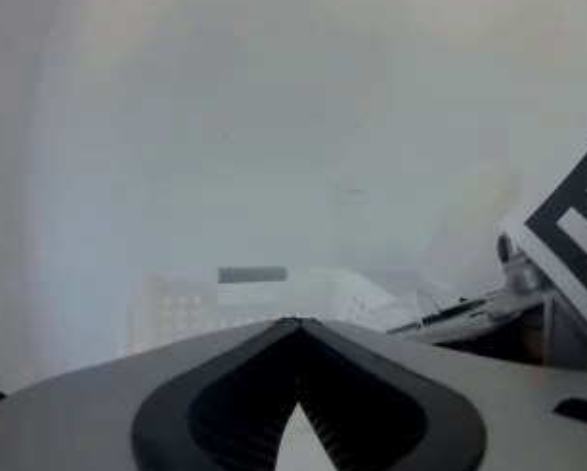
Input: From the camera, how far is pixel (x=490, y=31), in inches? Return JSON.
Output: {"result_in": 19.2}
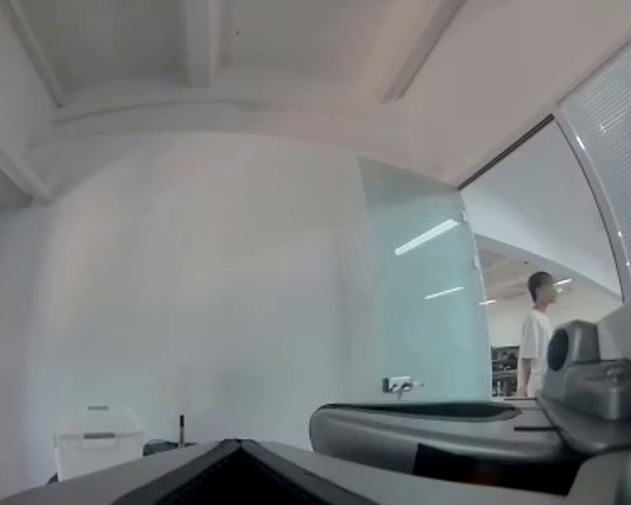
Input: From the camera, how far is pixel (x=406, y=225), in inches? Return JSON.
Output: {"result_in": 66.3}
